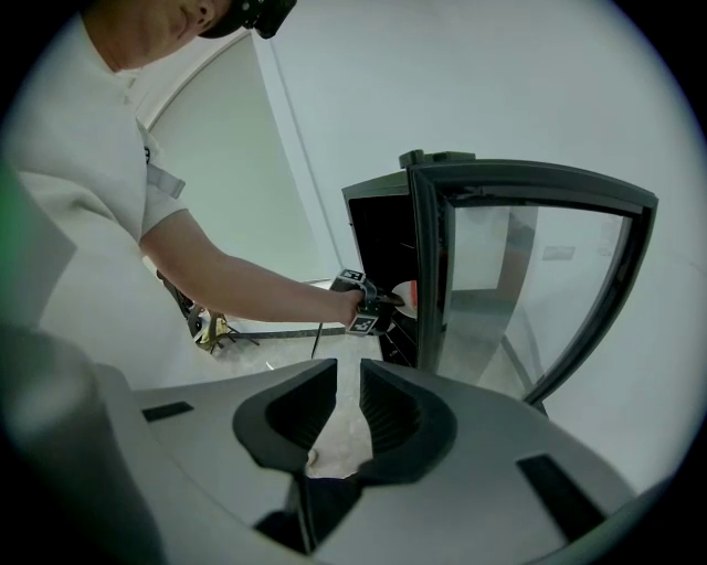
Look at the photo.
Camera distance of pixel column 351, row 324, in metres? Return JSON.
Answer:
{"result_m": 0.327}
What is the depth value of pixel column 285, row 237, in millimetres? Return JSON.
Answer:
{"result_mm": 1021}
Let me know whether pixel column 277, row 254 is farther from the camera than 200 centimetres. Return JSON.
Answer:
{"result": false}
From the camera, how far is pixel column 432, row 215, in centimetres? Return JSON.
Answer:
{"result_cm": 13.6}
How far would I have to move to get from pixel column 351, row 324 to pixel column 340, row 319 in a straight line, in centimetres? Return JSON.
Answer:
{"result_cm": 2.5}
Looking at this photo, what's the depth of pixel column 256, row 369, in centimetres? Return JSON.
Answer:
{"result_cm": 129.0}
